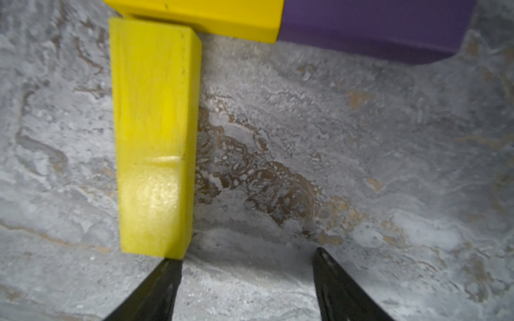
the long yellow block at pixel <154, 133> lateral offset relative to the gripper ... 38 mm to the left.
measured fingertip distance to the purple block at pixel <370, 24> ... 106 mm.
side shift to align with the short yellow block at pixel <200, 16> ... 17 mm to the left.
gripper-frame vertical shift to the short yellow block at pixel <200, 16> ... 100 mm up.
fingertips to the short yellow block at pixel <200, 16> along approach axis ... 12 mm.
